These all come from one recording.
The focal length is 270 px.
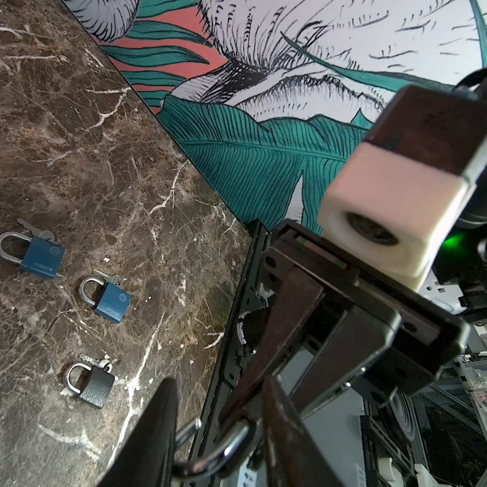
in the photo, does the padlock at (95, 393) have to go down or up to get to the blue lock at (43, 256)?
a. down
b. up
b
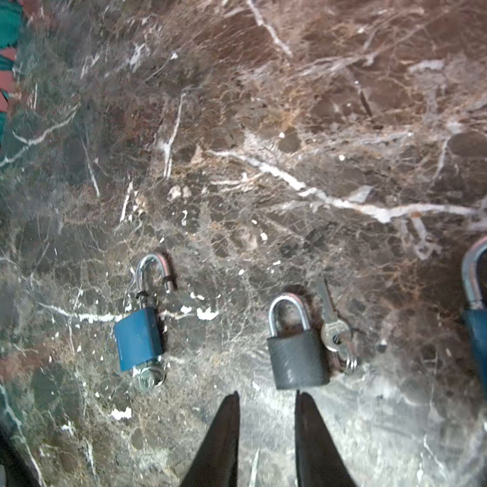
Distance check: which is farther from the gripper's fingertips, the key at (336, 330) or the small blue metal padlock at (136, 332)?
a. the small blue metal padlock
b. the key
a
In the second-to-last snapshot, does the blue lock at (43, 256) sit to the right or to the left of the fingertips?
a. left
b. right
a
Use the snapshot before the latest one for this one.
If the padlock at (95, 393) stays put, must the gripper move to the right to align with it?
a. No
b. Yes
a
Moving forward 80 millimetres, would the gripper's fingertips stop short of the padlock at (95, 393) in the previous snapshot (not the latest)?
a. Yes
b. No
a
